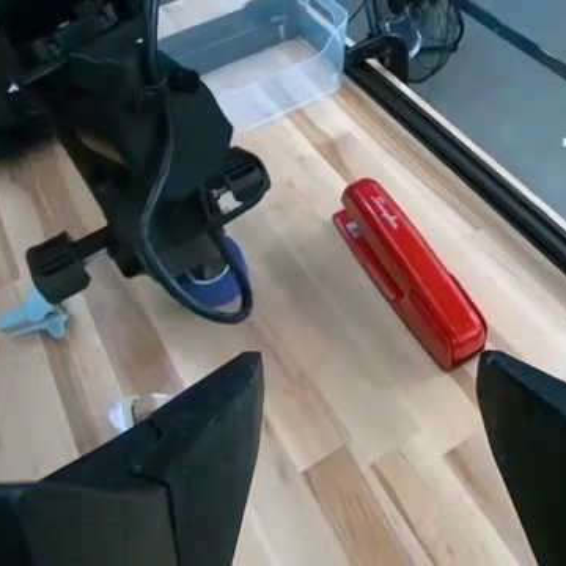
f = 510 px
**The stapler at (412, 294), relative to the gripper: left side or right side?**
From what I can see, right.

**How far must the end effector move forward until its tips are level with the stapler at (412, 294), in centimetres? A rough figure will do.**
27 centimetres more.

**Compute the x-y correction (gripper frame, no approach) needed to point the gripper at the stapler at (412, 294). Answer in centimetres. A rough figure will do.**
Move the gripper 5 centimetres right and 9 centimetres down.

